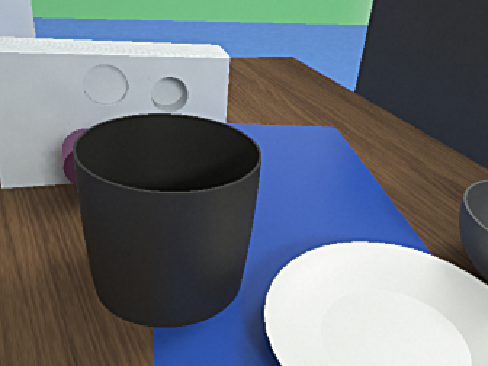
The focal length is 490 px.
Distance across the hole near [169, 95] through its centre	2.9 centimeters
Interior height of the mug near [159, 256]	8.4 centimeters
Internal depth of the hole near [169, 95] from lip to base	1.7 centimeters
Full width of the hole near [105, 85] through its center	3.1 centimeters
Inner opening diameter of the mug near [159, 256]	9.6 centimeters
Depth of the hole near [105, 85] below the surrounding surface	0.6 centimeters
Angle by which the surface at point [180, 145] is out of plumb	1°
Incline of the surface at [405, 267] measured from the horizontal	23°
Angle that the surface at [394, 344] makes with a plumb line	90°
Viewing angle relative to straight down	61°
